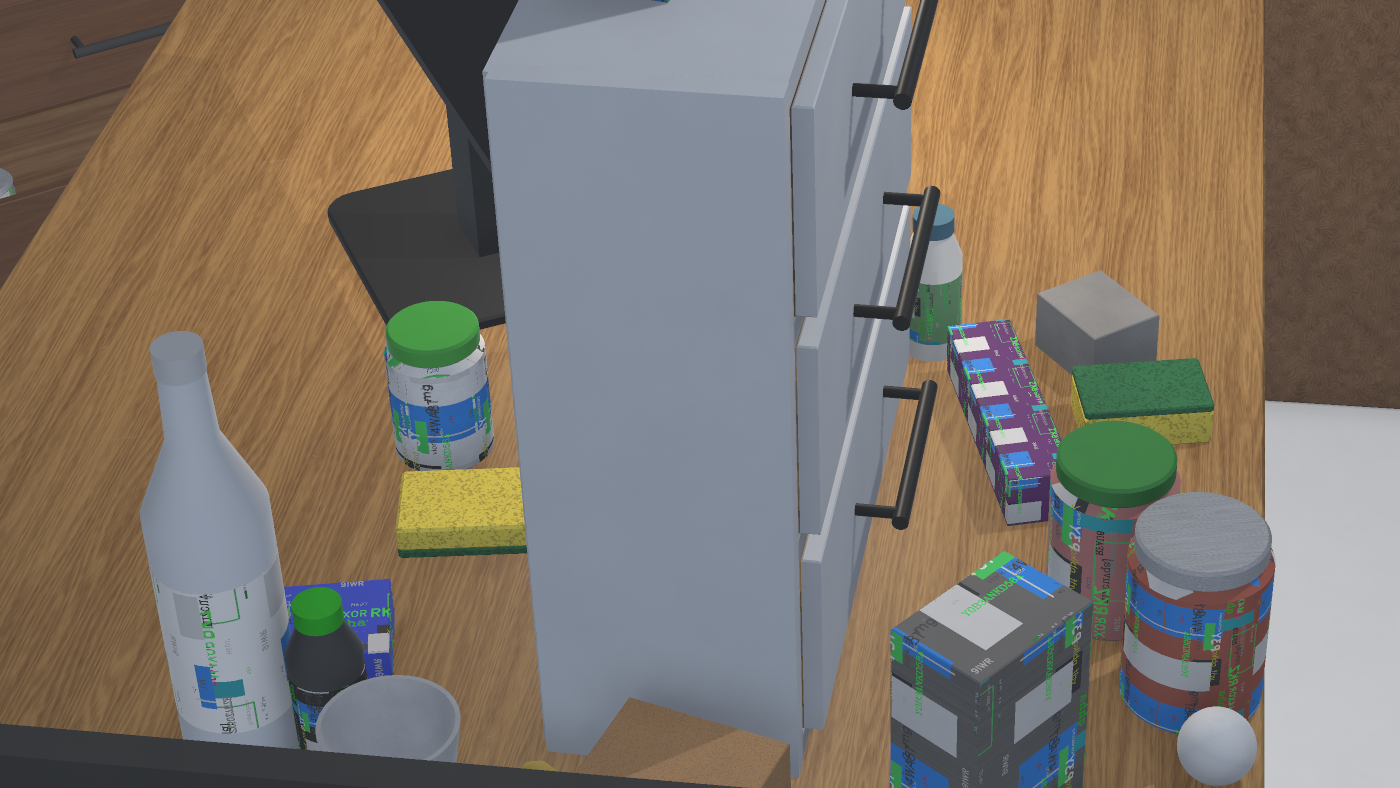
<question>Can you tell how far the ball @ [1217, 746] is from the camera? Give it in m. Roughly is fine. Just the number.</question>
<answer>1.7</answer>
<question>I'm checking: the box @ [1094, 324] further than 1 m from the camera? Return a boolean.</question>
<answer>True</answer>
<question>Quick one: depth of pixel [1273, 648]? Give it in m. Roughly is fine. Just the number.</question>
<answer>2.9</answer>
